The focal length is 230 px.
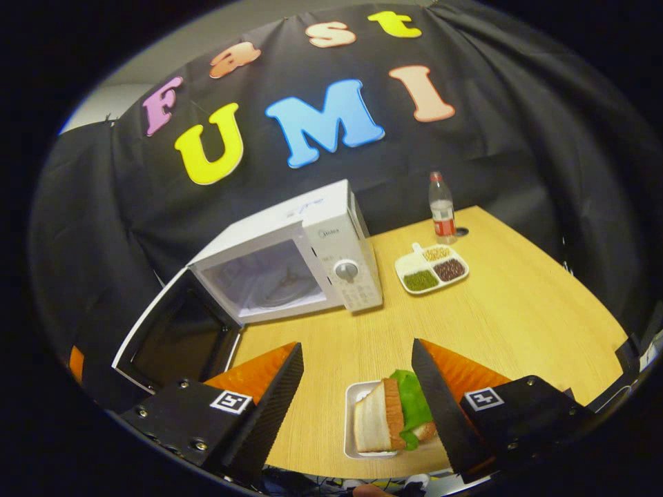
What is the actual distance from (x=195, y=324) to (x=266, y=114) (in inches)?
30.36

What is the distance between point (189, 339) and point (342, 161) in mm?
733

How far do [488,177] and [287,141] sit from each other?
0.745m

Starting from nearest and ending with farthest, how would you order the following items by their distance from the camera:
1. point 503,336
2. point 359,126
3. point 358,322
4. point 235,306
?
point 503,336
point 358,322
point 235,306
point 359,126

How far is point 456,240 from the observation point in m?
0.550

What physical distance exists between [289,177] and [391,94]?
50.1 cm

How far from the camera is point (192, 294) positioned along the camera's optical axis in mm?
422

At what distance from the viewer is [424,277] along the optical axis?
45.7 centimetres

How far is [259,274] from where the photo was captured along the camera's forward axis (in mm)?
632

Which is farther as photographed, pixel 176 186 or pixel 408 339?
pixel 176 186

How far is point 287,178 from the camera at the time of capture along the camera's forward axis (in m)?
0.745

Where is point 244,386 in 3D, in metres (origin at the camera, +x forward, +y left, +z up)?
(0.082, 0.045, -0.075)

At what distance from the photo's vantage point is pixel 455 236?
54.5 cm

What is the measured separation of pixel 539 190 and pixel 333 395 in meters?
1.023

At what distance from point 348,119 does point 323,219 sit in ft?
1.724

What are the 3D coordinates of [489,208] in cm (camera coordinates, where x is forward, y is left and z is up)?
(68.1, -60.3, 18.0)

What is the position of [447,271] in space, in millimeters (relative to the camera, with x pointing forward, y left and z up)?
(442, -258, -58)

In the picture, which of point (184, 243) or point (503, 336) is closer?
point (503, 336)

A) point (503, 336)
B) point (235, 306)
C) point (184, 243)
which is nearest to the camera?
point (503, 336)

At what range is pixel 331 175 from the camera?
730 mm

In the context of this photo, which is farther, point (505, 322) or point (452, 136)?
point (452, 136)

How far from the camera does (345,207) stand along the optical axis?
37.2cm

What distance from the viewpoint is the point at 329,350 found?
0.387m
